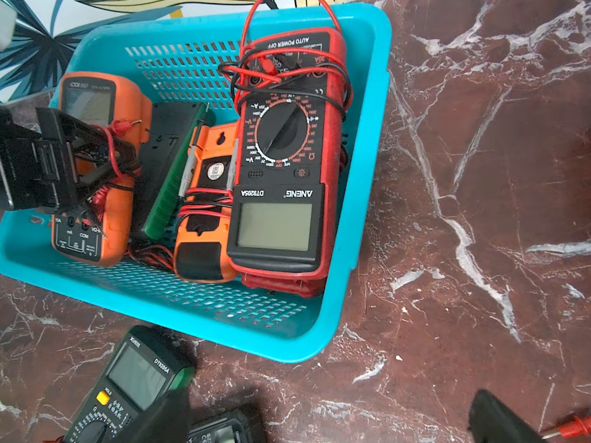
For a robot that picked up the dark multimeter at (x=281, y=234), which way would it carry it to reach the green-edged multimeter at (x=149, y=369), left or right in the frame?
Left.
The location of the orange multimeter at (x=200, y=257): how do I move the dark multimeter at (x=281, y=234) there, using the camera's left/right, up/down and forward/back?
8.9 cm left, 2.0 cm down, 6.4 cm forward.
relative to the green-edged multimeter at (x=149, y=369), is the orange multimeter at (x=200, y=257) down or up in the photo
Up.
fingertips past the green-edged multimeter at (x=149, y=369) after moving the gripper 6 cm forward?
No.
